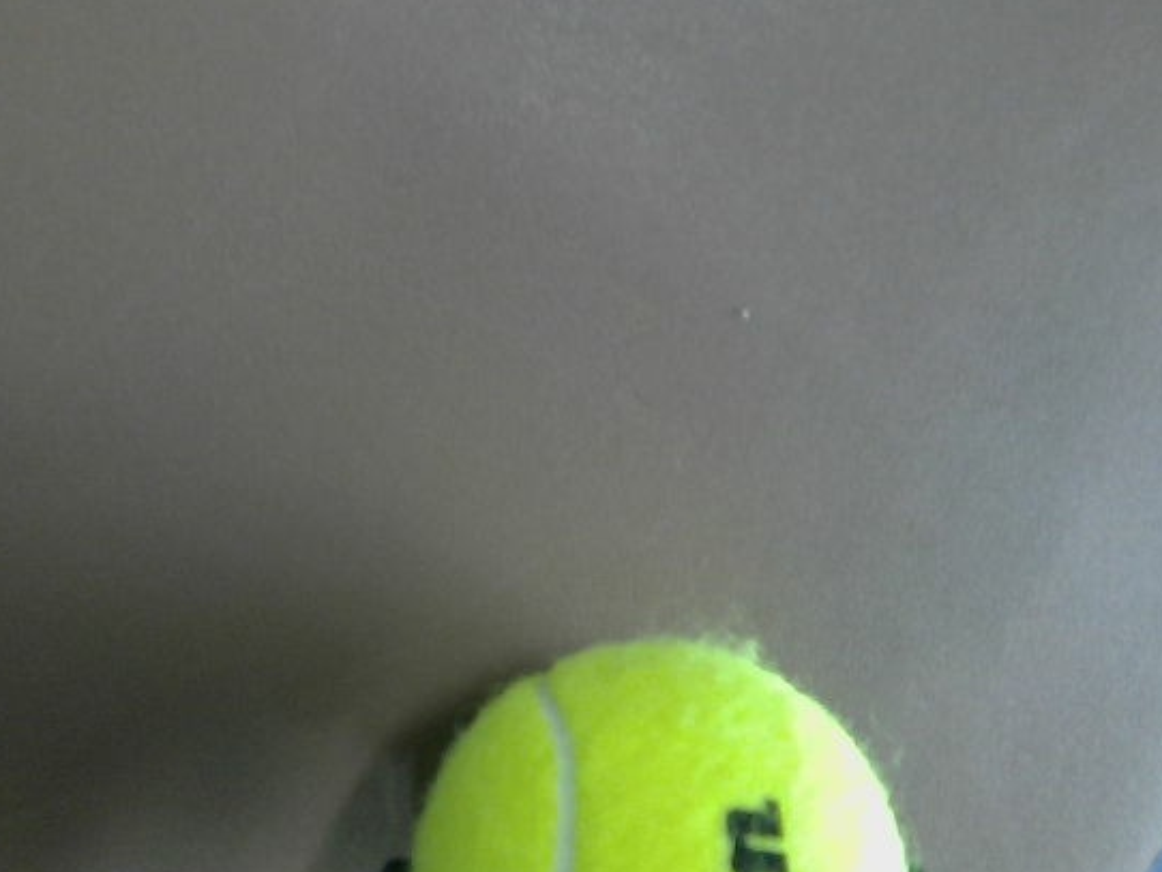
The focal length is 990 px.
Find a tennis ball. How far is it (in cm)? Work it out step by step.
Location: (654, 759)
Edges: (444, 761), (867, 761)
Size in the image = 867 − 444 = 423 px
Physical size ≈ 5.8 cm
Depth = focal length × physical size / size in the image = 990 × 5.8 / 423 = 13.6 cm
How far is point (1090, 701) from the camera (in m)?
0.18
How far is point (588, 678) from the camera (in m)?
0.14
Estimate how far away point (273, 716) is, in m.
0.15
